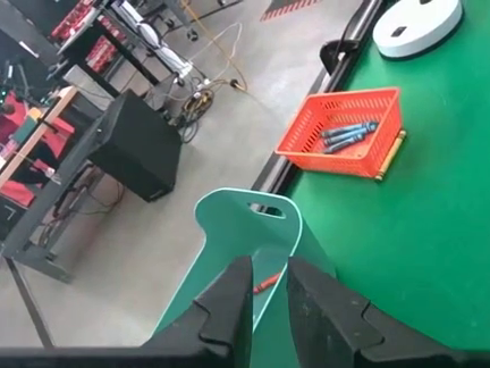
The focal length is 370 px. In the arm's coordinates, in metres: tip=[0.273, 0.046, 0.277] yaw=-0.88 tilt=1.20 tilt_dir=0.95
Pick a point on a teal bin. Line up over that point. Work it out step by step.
Teal bin: pixel (247, 232)
Where the gripper would land: below the image
Gap right in the image ≈ -0.159 m
Gap up in the image ≈ 0.258 m
Image right, in the arm's axes = (cos(yaw), sin(yaw)) = (cos(-0.88), sin(-0.88)) = (0.637, -0.771)
Image up, in the arm's axes = (-sin(yaw), cos(yaw)) = (0.771, 0.637)
Move = gap right * image right + gap up * image up = -0.159 * (0.637, -0.771) + 0.258 * (0.771, 0.637) = (0.098, 0.287) m
Target = tip + move = (0.273, 0.046) + (0.098, 0.287) = (0.371, 0.333) m
Length of the move = sqrt(0.098^2 + 0.287^2) = 0.303 m
Lined up before moving (within 0.02 m)? 0.303 >= 0.02, so no
